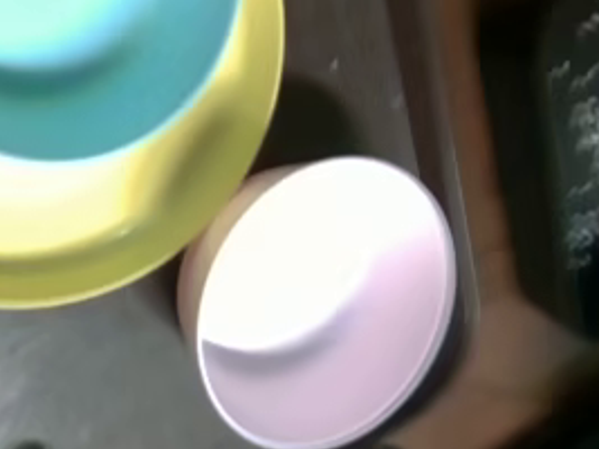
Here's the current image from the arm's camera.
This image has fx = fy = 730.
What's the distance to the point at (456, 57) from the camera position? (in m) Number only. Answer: 0.356
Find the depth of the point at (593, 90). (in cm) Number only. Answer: 41.1
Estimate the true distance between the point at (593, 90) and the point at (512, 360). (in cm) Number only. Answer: 15.3
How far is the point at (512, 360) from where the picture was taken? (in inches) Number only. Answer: 17.0
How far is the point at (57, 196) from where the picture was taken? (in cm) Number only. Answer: 26.3
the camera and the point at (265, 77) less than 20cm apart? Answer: no
